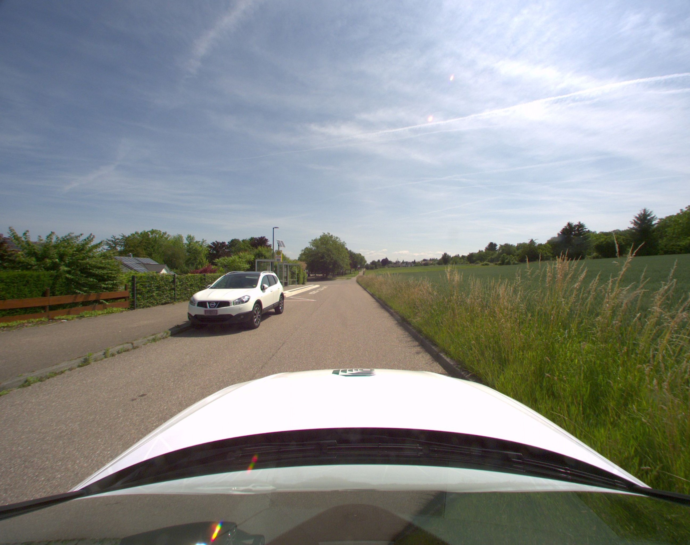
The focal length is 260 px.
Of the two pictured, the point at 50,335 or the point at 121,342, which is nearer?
the point at 121,342

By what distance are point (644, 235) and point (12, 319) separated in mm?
93022

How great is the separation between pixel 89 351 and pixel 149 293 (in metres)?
6.88

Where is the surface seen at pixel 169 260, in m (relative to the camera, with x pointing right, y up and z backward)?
(-47.11, 2.81, -67.43)

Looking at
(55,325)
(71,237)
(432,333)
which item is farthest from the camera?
(71,237)

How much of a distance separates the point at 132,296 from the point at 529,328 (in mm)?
12696

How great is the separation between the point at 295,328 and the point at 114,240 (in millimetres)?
75920

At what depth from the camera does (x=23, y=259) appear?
6983 millimetres

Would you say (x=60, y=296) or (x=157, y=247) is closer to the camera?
(x=60, y=296)

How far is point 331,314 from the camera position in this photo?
31.2 ft

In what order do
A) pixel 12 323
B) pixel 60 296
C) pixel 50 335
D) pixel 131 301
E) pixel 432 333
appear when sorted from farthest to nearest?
pixel 131 301 → pixel 60 296 → pixel 12 323 → pixel 50 335 → pixel 432 333

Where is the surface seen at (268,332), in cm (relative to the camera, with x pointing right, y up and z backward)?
(-211, -159, -673)

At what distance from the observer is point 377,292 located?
14.4 meters

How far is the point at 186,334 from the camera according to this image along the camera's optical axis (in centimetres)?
660

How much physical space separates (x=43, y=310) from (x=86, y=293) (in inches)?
38.9

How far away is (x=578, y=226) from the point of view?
7411cm

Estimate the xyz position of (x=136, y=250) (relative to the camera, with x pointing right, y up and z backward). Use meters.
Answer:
(-50.04, 4.88, -60.69)

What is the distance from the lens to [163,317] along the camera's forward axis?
8.36m

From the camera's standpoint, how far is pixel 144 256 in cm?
6274

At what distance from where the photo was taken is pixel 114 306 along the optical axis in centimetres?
898

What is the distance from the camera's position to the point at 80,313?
26.0ft

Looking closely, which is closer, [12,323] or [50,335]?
[50,335]

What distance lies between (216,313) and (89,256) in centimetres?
543
